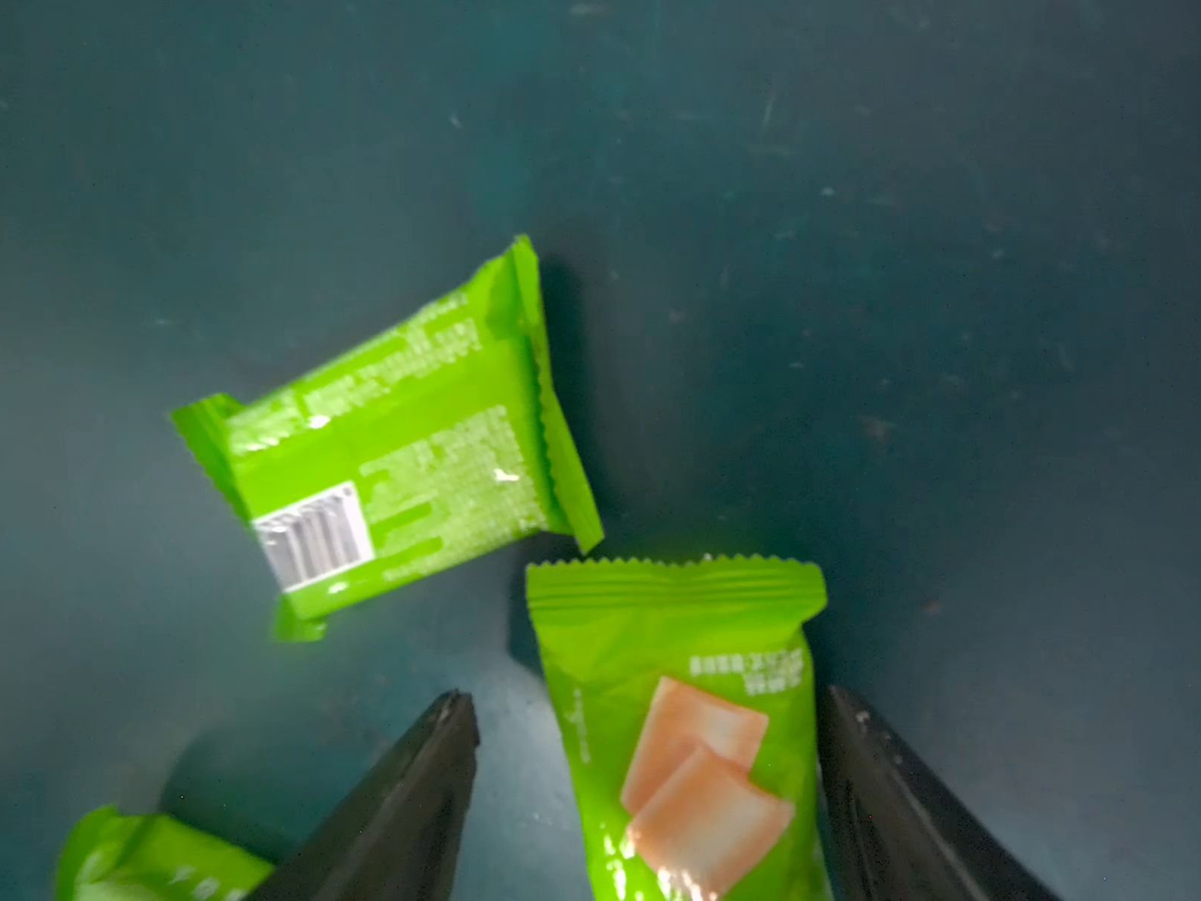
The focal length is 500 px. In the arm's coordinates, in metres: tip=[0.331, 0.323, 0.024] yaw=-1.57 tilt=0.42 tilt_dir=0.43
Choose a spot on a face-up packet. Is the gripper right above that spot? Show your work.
Face-up packet: pixel (680, 742)
Where the gripper would land: (636, 727)
Offset right in the picture ≈ 0.010 m
Offset up in the picture ≈ 0.007 m, ignoring height (the point only appears below the landing spot because of the viewpoint)
Picture right, in the arm's axes = (cos(yaw), sin(yaw)) = (cos(-1.57), sin(-1.57)) = (0.001, -1.000)
Picture up, in the arm's axes = (-sin(yaw), cos(yaw)) = (1.000, 0.001)
Move = offset right · picture right + offset up · picture up = 0.010 · (0.001, -1.000) + 0.007 · (1.000, 0.001) = (0.007, -0.010) m
Goal = tip + move = (0.331, 0.323) + (0.007, -0.010) = (0.338, 0.313) m
Distance to move = √(0.007² + (-0.010)²) = 0.012 m
Lined up (within 0.02 m)? 0.012 < 0.02, so yes
